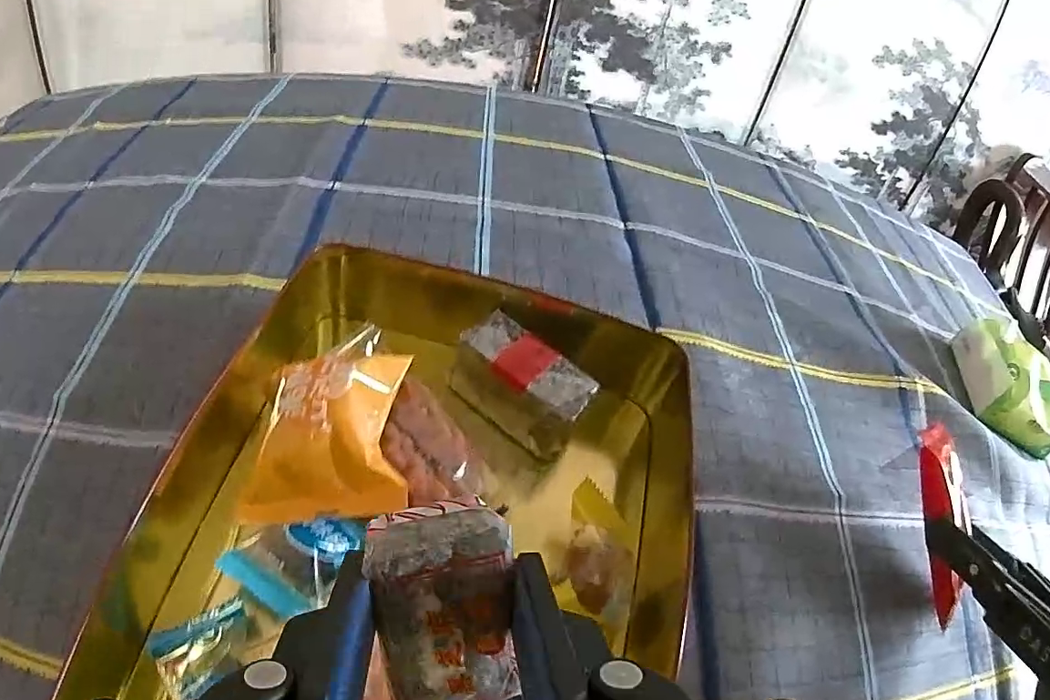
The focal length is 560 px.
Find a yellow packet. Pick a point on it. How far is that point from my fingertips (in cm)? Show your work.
Where the fingertips would meet: pixel (444, 573), depth ≈ 13.1 cm
Yellow packet: pixel (322, 462), depth ≈ 19.1 cm
Ahead = object depth − fingertip depth = 19.1 − 13.1 = 6.0 cm
Right of the fingertips ≈ -4.2 cm
Down from the fingertips ≈ -2.3 cm
Distance = √(ahead² + right² + down²) = √(6.0² + (-4.2)² + (-2.3)²) = 7.7 cm
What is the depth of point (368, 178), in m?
0.371
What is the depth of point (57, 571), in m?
0.193
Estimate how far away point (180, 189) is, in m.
0.348
